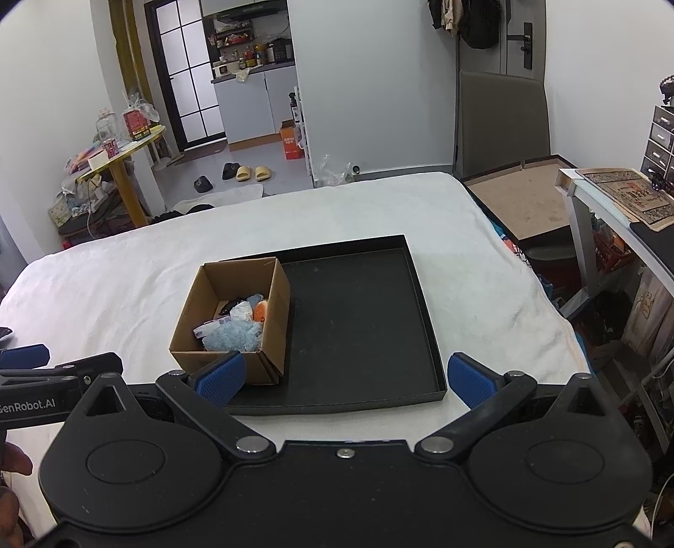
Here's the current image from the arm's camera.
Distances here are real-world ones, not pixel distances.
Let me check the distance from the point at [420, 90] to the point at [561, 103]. About 0.95 metres, straight-line.
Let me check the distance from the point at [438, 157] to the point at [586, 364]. About 1.72 metres, straight-line.
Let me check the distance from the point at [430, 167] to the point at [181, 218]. About 1.52 metres, straight-line.
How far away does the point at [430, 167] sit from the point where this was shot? The camera is 1.86 metres from the point at [430, 167].
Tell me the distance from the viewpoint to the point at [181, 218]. Looks like 0.92 metres.
